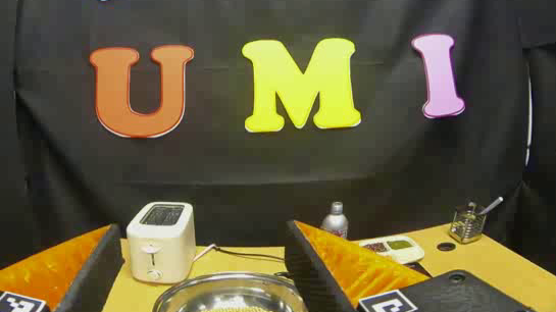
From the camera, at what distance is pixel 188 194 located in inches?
35.24

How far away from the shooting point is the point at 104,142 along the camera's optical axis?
0.82 meters

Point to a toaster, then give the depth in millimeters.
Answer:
[161,241], 576 millimeters

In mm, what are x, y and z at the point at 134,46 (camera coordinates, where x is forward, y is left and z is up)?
(792, 397, 339)

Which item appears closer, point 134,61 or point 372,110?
point 134,61

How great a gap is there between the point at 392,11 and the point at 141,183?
37.40 inches

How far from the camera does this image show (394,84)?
0.91m

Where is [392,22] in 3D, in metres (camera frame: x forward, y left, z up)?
(0.884, -0.371, 0.434)

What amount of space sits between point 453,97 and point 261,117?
0.61 meters

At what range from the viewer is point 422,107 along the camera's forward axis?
92.2 centimetres

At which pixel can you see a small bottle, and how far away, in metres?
[335,219], 0.687 metres

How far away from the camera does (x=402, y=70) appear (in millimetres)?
904

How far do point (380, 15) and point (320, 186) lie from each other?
1.984 ft

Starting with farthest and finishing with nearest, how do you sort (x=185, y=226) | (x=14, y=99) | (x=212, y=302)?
(x=14, y=99) > (x=185, y=226) > (x=212, y=302)

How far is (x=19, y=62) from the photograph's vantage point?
717 mm

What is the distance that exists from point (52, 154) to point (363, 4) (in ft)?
3.55

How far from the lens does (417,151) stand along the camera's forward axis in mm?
941

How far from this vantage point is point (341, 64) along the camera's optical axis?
896 mm

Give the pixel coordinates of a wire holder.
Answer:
(465, 222)

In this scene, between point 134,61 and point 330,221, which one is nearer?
point 330,221
